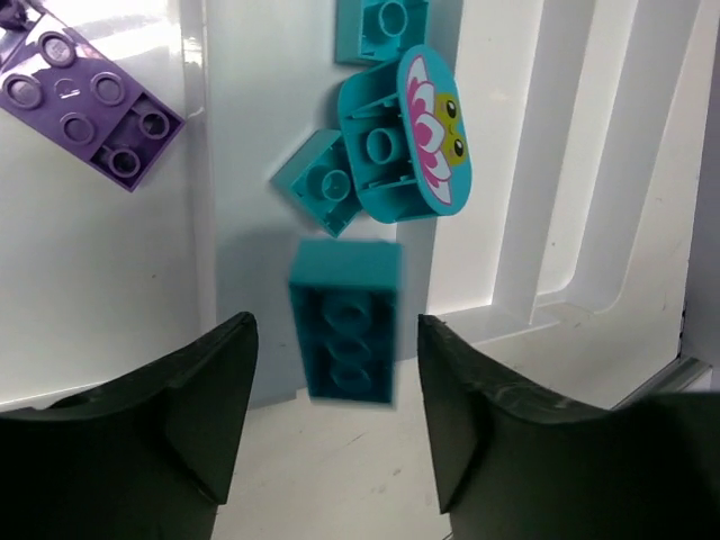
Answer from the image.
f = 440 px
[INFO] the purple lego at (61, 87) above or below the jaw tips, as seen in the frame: above
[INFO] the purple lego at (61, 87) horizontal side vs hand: left
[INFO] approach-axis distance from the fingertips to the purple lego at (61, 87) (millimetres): 45
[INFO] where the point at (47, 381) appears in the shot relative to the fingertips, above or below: below
